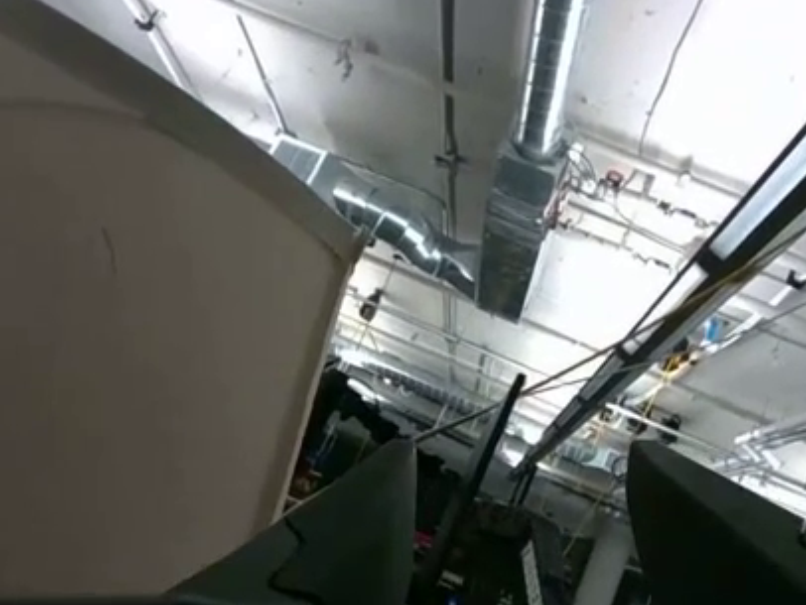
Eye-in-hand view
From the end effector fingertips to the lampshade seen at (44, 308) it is 159 mm.
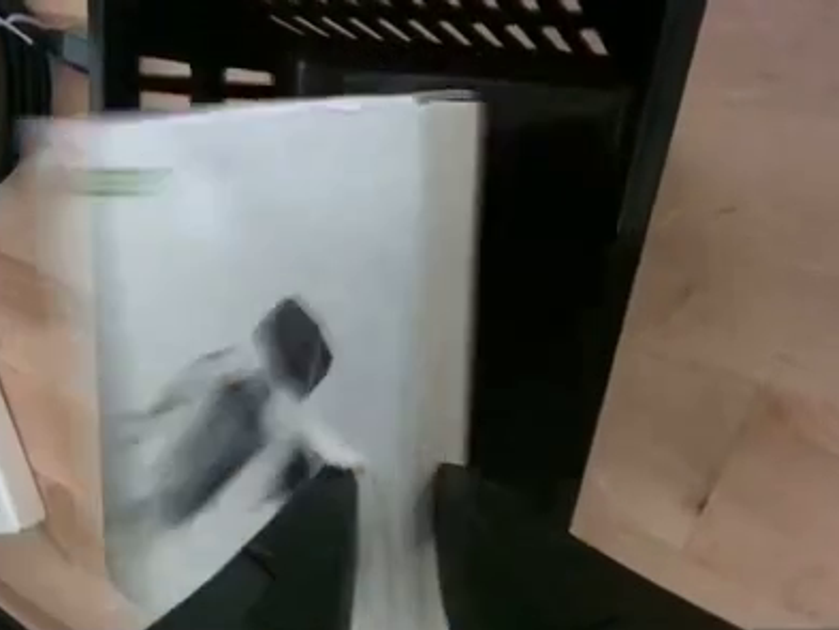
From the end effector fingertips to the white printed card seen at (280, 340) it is 32 mm.
